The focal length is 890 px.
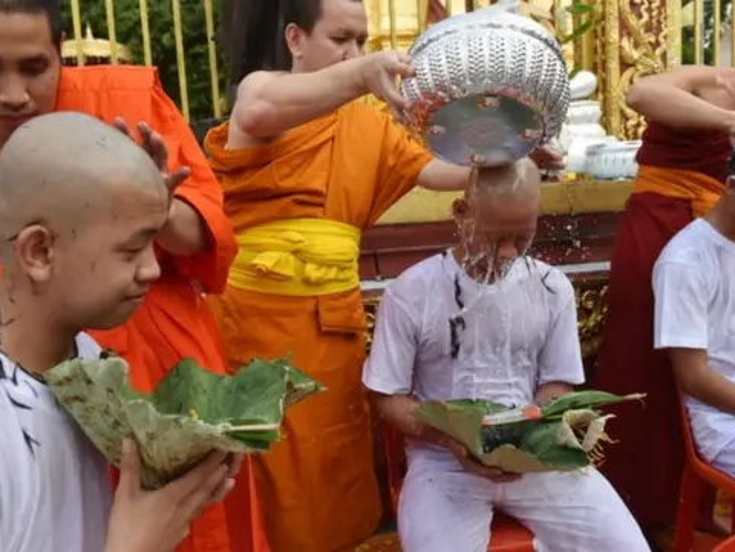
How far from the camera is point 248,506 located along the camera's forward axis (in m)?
1.83

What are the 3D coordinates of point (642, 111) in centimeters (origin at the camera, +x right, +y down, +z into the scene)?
(92, -55, 297)

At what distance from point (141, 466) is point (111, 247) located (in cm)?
29

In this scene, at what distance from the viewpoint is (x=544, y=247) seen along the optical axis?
11.4ft

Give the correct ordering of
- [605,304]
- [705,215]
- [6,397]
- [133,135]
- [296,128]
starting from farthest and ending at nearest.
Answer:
[605,304]
[705,215]
[296,128]
[133,135]
[6,397]

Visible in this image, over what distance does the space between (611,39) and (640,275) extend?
1728 mm

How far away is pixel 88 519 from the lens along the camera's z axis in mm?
1271

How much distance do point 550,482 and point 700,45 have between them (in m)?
3.18

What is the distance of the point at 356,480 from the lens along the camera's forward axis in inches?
89.4

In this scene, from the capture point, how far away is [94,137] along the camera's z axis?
1193mm

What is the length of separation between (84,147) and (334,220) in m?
1.07

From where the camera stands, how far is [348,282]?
7.39 ft

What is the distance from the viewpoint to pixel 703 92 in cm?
299

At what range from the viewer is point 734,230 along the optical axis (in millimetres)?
2637

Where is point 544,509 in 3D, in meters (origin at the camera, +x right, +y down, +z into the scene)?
(0.41, 0.55, 2.08)

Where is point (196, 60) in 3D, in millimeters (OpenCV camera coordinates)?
(-1114, -1406, 5874)

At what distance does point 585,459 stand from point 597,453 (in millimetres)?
559

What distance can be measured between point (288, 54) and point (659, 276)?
4.14 feet

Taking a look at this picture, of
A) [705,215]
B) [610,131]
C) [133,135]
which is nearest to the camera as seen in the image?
[133,135]

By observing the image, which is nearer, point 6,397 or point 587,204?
point 6,397

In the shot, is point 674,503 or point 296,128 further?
point 674,503

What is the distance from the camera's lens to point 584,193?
3551 mm

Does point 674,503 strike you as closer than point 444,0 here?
Yes
